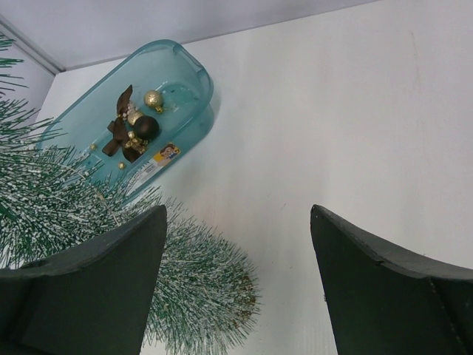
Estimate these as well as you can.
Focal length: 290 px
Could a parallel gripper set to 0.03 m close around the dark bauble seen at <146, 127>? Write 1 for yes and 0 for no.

0

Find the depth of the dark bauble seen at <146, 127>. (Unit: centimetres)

Roughly 53.7 cm.

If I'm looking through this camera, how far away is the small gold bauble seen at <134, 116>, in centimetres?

The small gold bauble seen at <134, 116> sits about 56.9 cm away.

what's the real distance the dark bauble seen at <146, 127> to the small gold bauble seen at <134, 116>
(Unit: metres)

It's about 0.055 m.

